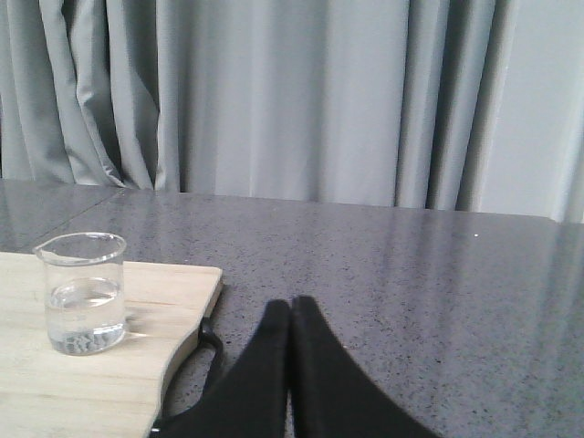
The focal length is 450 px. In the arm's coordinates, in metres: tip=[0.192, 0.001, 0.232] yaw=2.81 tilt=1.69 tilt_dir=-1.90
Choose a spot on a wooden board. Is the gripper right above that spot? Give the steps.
Wooden board: at (110, 384)
Going straight down, the gripper lands: below the image
Gap right in the image ≈ -0.098 m
Gap up in the image ≈ 0.110 m
Image right, in the arm's axes = (cos(yaw), sin(yaw)) = (cos(2.81), sin(2.81)) = (-0.946, 0.326)
Image up, in the arm's axes = (-sin(yaw), cos(yaw)) = (-0.326, -0.946)
Move = gap right × image right + gap up × image up = -0.098 × (-0.946, 0.326) + 0.110 × (-0.326, -0.946) = (0.057, -0.136) m
Target = tip + move = (0.192, 0.001) + (0.057, -0.136) = (0.249, -0.135) m
Distance to move = √(0.057² + (-0.136)²) = 0.147 m
Lined up (within 0.02 m)? 0.147 ≥ 0.02, so no
